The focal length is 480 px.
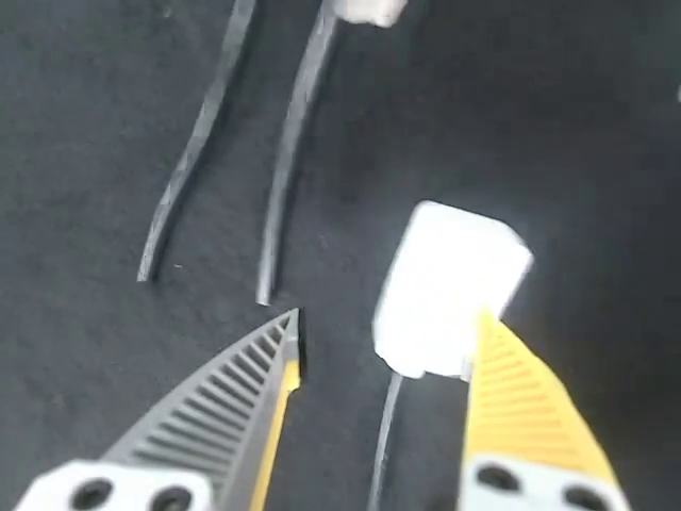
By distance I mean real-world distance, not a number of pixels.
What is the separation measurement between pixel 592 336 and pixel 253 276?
11.6cm

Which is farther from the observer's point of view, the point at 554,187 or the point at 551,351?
the point at 551,351

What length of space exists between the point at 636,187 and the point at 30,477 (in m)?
0.249

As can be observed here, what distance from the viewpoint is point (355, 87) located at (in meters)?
0.134

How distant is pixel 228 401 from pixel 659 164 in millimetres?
136

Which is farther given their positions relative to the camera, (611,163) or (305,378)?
(305,378)

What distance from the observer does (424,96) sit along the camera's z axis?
0.443 ft

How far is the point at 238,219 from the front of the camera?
0.151 meters

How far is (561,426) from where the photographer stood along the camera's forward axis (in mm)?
86

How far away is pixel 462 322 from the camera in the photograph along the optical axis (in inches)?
5.20

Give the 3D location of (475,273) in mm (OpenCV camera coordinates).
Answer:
(39, 6, 129)

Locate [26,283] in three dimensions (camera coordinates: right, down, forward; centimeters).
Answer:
(-10.1, 1.1, 16.3)

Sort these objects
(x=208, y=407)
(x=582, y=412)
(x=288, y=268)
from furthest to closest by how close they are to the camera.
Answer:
(x=582, y=412)
(x=288, y=268)
(x=208, y=407)

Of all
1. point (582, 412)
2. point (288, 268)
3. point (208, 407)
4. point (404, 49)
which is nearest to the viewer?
point (208, 407)

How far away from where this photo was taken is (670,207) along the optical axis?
14.6 centimetres

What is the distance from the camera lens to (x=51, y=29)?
131mm

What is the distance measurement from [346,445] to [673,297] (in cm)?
12.4

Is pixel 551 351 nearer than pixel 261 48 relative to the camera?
No

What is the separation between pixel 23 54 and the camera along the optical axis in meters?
0.133

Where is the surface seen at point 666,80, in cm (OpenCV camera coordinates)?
(9.2, -4.6, 13.1)

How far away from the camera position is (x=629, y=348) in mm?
166

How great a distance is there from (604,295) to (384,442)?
9.4 cm

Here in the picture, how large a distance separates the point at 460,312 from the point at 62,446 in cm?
16.5
